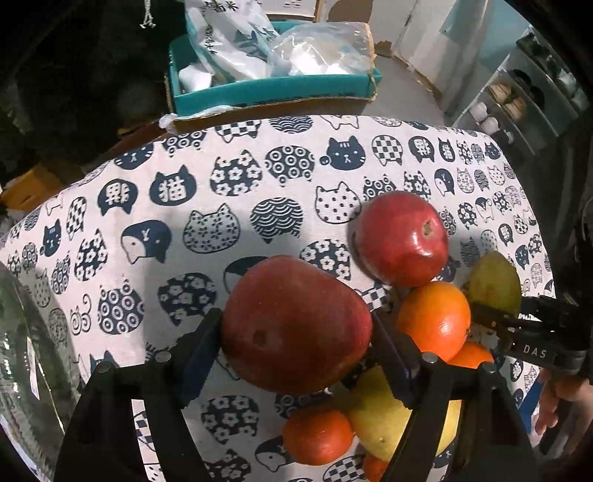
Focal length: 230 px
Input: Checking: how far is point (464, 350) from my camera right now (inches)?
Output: It's 5.2 in away.
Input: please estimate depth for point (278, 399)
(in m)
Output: It's roughly 0.131 m from the lens.
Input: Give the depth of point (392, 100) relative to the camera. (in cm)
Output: That's 88.4 cm.
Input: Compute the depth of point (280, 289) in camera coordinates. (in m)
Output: Close to 0.088 m.
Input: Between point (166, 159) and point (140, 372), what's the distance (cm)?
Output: I'd say 15.8 cm.
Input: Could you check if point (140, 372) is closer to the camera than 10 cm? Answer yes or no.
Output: Yes.
